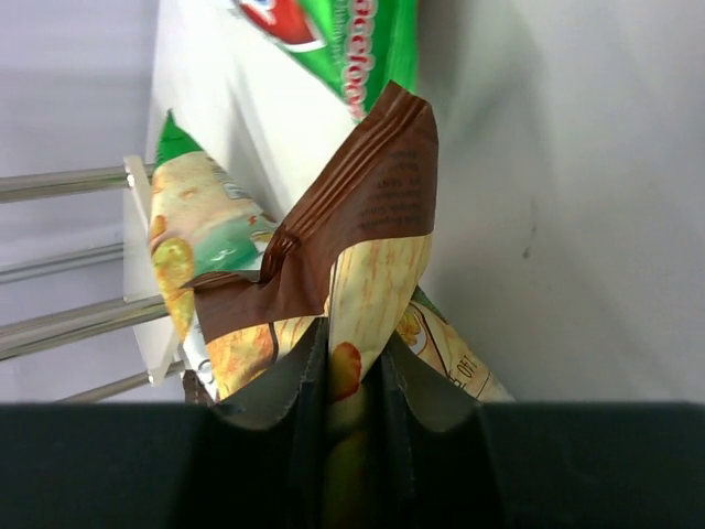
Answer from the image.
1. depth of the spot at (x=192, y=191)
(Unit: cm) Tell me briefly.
That's 30.3 cm.
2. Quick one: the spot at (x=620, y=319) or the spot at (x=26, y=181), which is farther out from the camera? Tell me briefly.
The spot at (x=26, y=181) is farther.
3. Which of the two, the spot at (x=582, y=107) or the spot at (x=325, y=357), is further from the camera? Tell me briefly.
The spot at (x=582, y=107) is the more distant one.
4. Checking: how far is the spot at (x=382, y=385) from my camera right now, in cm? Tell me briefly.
Somewhere near 9.5 cm.
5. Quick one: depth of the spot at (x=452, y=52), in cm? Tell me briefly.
The depth is 17.2 cm.
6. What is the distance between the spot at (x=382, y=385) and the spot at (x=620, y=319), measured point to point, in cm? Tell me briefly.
I get 9.6 cm.
